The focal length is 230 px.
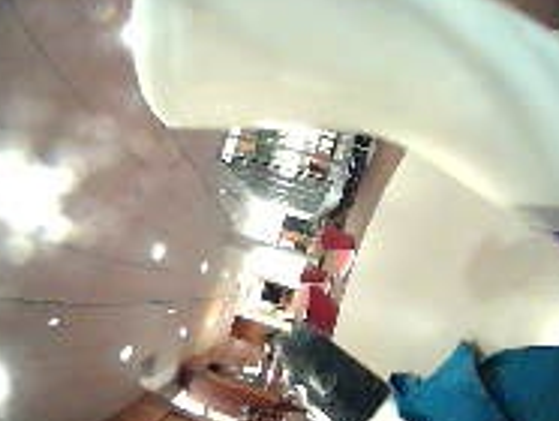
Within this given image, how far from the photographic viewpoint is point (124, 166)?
2337 mm

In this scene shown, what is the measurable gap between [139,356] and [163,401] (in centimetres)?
141.6

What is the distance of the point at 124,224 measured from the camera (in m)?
2.550

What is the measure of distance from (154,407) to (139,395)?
1.281 ft

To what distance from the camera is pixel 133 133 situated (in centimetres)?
231.5

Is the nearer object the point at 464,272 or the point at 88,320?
the point at 464,272

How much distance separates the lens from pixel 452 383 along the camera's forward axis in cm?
15.5

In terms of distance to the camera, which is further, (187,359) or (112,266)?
(187,359)

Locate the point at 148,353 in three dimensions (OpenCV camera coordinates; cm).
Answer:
(-250.0, 267.3, 347.8)

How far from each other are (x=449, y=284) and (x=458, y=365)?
11.5cm

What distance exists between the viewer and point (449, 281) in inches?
9.96

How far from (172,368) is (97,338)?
9.379 ft

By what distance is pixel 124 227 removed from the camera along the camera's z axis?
256.2cm

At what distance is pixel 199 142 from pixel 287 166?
2258 mm

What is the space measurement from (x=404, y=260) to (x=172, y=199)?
3519 mm

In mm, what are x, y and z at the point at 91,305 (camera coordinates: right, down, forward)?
(-2341, 1146, 2180)

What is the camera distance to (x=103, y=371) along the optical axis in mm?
2370

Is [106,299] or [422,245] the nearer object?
[422,245]

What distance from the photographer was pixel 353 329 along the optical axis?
56.4 centimetres

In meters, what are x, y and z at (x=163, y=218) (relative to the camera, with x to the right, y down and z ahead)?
(-1.766, 0.105, 3.264)

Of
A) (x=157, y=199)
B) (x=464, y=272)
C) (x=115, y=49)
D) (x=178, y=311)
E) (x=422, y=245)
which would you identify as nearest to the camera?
(x=464, y=272)

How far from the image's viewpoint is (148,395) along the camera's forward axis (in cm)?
350.8

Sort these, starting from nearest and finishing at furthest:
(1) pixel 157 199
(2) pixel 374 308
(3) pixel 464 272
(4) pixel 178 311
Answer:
1. (3) pixel 464 272
2. (2) pixel 374 308
3. (1) pixel 157 199
4. (4) pixel 178 311
